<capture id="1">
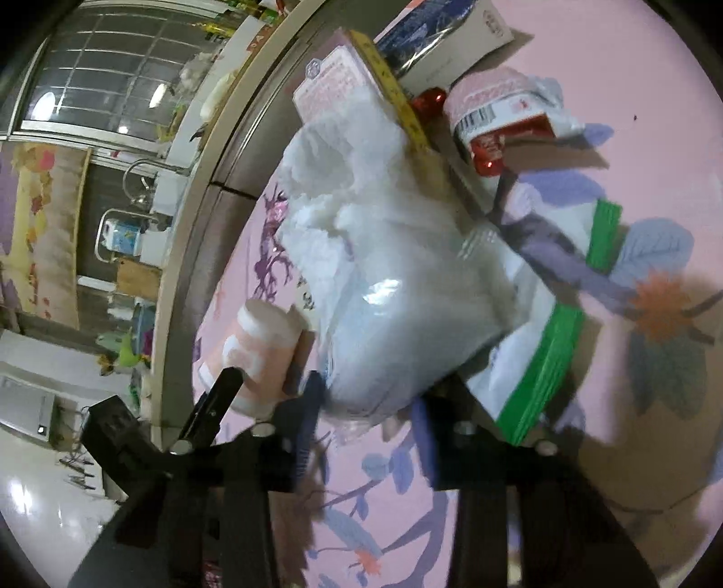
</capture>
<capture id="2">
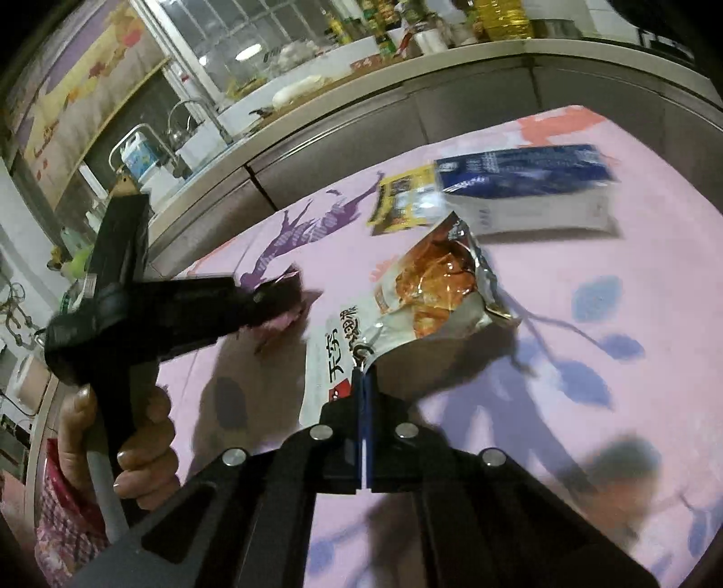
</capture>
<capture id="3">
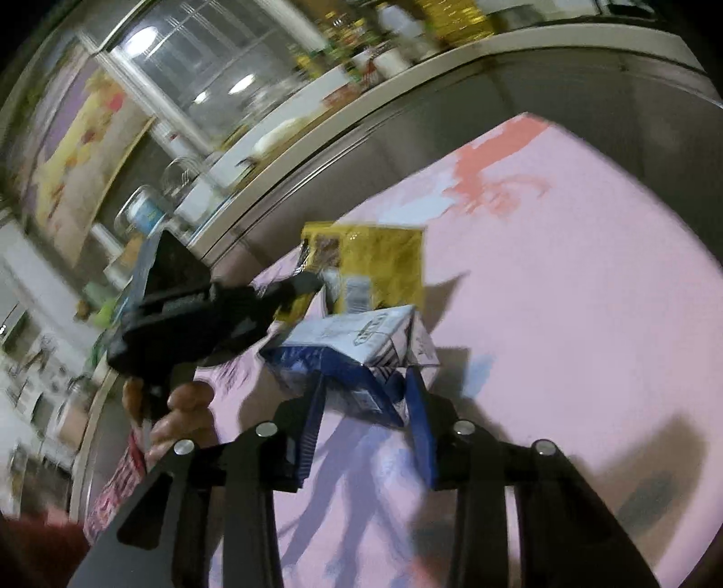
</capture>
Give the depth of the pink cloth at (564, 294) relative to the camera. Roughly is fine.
13 cm.

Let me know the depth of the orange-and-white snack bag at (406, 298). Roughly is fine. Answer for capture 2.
12 cm.

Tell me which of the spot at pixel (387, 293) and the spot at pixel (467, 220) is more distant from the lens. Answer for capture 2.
The spot at pixel (467, 220).

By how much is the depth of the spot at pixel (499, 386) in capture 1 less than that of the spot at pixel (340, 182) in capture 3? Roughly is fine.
50 cm.

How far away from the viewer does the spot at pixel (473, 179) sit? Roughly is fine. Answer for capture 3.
26 cm.

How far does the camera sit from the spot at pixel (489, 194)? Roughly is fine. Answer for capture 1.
11 cm.

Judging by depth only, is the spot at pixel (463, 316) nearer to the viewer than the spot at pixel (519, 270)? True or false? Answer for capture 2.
True.

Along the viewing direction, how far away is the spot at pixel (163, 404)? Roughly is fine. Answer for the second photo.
13 cm.

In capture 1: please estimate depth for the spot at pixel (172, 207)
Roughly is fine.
90 cm.

